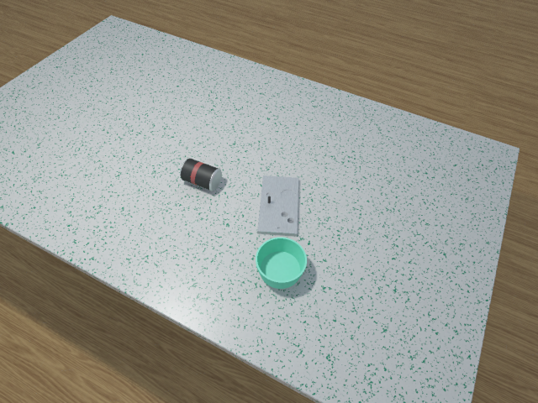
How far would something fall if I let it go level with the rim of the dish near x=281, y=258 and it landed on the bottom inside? around 5.3 cm
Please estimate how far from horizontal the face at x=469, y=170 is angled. around 0 degrees
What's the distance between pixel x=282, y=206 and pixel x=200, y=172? around 26.6 cm
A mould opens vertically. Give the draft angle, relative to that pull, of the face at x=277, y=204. around 90 degrees
